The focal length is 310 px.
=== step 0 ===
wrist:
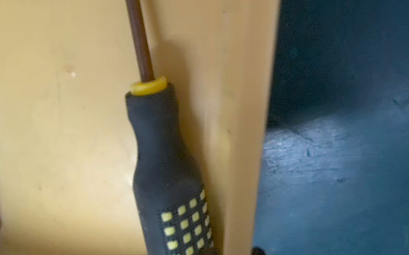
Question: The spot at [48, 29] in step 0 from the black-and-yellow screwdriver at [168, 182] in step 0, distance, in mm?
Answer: Looks like 76mm.

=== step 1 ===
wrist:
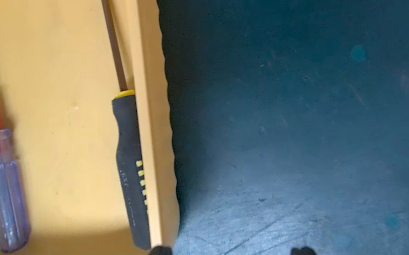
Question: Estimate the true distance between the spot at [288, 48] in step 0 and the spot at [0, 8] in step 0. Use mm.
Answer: Close to 119mm.

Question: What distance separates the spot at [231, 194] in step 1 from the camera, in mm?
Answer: 228mm or so.

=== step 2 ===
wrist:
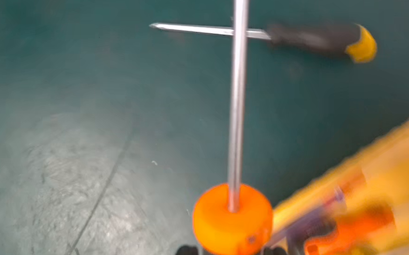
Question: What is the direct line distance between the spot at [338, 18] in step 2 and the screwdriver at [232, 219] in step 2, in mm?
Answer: roughly 262mm

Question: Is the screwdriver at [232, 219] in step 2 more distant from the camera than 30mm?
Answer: yes

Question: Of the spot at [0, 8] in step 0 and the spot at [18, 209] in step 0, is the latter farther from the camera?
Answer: yes

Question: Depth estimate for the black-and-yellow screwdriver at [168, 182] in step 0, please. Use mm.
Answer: Looks like 120mm.

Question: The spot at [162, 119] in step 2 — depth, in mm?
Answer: Somewhere near 284mm.

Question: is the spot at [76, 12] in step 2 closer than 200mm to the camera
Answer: no

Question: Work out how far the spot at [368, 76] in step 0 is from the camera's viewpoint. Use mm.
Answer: Estimated at 120mm.

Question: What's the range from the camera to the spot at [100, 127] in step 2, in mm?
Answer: Depth: 286mm.

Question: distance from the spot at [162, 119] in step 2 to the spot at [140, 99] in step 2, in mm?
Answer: I get 27mm.

